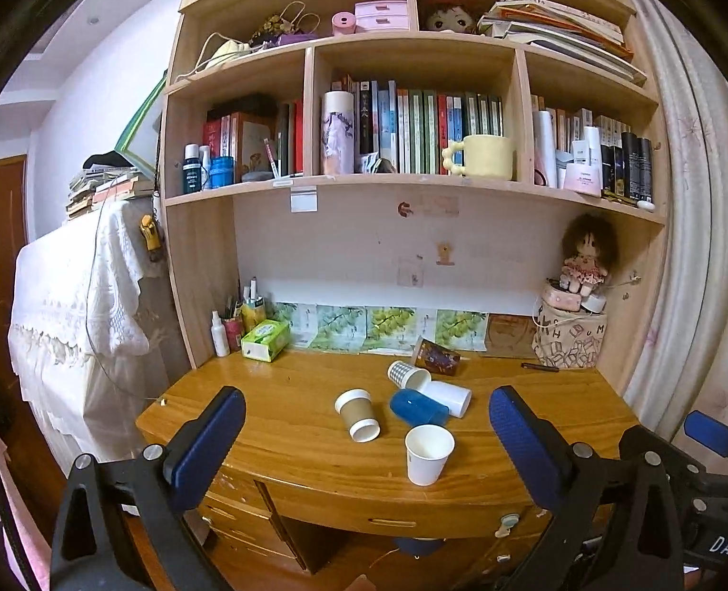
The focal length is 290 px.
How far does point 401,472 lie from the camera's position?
41.1cm

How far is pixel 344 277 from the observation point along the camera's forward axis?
84.3 cm

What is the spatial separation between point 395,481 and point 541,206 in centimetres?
75.0

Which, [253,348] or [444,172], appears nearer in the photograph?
[444,172]

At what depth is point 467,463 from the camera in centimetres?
41.6

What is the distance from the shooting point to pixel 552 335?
2.136 ft

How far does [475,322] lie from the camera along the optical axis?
2.657 feet

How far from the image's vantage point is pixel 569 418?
18.82 inches

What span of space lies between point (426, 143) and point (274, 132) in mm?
434

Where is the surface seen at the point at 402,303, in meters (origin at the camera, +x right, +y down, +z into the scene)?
(0.111, 0.023, 0.836)

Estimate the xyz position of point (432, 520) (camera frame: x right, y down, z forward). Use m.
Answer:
(0.115, 0.378, 0.376)

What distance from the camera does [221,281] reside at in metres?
0.803

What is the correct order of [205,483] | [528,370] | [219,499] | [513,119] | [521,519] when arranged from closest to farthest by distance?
[205,483] → [521,519] → [513,119] → [219,499] → [528,370]

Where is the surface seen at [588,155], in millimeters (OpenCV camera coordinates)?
(471, -300, 429)

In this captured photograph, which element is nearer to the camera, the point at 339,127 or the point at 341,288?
the point at 339,127

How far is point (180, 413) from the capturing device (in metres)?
0.515

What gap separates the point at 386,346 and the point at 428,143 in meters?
0.547

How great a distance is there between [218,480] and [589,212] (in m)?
1.135

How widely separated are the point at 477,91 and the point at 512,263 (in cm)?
46.9

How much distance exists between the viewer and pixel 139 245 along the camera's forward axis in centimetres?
54.0

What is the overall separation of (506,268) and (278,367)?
2.211ft

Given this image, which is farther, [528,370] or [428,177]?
[528,370]

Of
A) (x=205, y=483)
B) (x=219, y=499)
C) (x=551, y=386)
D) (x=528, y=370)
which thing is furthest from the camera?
(x=528, y=370)
